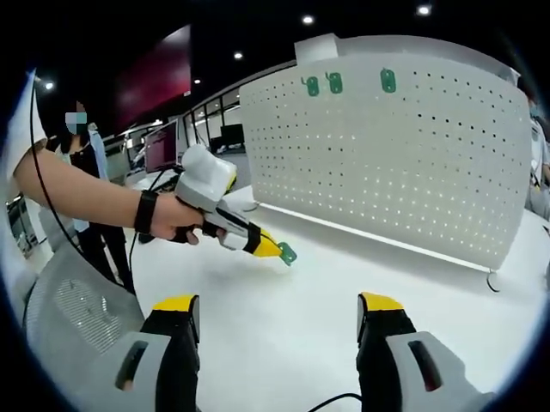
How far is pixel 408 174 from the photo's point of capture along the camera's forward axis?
0.832 feet

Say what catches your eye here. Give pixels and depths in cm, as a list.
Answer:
- white pegboard (404,163): 25.2 cm
- white table (284,326): 20.4 cm

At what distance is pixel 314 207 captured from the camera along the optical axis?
0.433 metres

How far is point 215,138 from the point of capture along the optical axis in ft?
8.917

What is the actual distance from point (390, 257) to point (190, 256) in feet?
1.350

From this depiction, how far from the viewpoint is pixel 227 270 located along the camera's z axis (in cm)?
31.4

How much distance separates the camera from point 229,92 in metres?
4.226

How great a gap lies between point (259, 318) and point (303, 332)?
0.211 ft

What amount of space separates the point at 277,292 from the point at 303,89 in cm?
38.9

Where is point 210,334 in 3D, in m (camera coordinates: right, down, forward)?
(-0.092, 0.166, 0.194)

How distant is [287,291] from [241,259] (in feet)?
0.393

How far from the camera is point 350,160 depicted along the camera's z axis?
1.062 feet

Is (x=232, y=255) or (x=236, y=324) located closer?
(x=236, y=324)

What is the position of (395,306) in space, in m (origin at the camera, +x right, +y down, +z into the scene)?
(0.065, 0.052, 0.075)

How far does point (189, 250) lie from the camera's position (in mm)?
379

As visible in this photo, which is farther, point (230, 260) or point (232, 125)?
point (232, 125)

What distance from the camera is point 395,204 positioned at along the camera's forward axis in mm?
292

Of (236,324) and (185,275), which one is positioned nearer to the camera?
(236,324)
